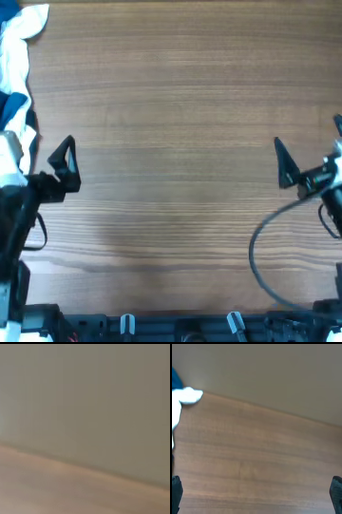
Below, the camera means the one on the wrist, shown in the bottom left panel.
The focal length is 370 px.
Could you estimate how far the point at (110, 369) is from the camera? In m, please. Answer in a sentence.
From the lens, the point at (110, 369) is about 0.58 m away.
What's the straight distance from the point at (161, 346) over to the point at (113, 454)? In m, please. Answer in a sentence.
The 3D distance between the point at (161, 346) and the point at (113, 454) comes to 0.21 m.
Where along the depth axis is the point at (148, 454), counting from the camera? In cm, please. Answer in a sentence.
In camera coordinates, the point at (148, 454) has a depth of 61 cm.
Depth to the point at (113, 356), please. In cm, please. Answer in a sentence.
The point at (113, 356) sits 57 cm from the camera.
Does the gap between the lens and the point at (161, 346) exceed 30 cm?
yes
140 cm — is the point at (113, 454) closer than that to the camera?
yes
